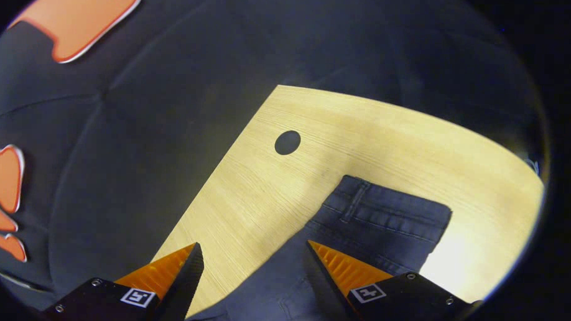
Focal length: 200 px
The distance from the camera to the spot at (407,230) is 19.4 centimetres.
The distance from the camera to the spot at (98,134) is 19.2 centimetres.
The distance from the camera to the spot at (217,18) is 26.0 centimetres.
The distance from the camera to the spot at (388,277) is 8.0 centimetres.
